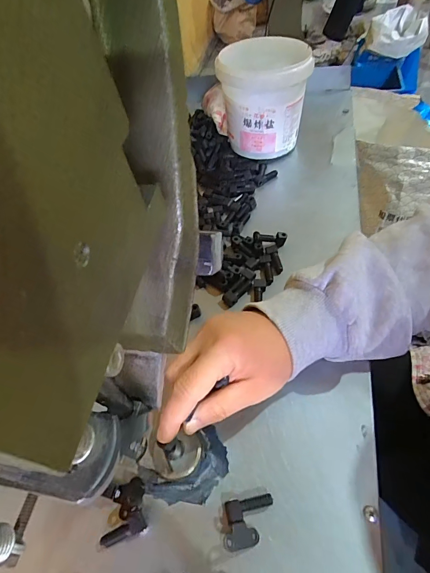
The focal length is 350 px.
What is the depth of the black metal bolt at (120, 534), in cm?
26.3
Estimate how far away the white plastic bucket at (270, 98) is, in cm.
50.0
